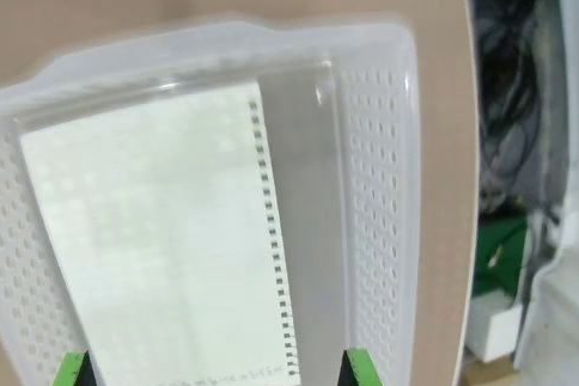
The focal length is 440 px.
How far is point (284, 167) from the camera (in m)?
0.249
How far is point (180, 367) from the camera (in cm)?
29.6
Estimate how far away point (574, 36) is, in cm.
96.3
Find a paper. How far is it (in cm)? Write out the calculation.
Pixel: (160, 241)
Edges: (62, 268), (281, 232)
Size in the image = √((281 - 62)² + (268 - 232)²) = 222 px
Physical size ≈ 13.9 cm
Depth = focal length · physical size / size in the image = 440 · 13.9 / 222 = 27.5 cm
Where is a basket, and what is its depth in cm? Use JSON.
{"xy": [376, 181], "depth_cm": 21.6}
